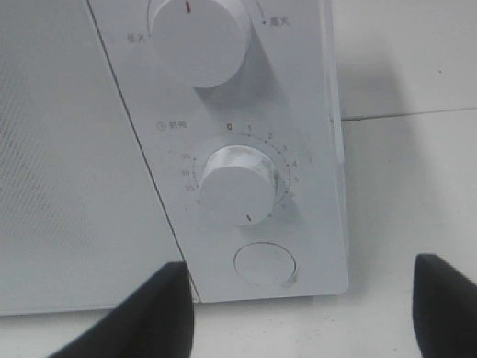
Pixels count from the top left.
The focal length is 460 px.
Query: Would the gripper's straight-line trajectory pass within 3.7cm of the timer knob? (yes/no)
Result: Yes.
Query: Would the fingertips overshoot the level of the timer knob were the gripper moved 21cm forward along its axis? (yes/no)
Result: Yes.
Query: Which side of the gripper jaws is the button on in the image, right or left?
Result: Left.
Query: For the button to reach the timer knob, which vertical direction in the image does it need to move?
Result: Up.
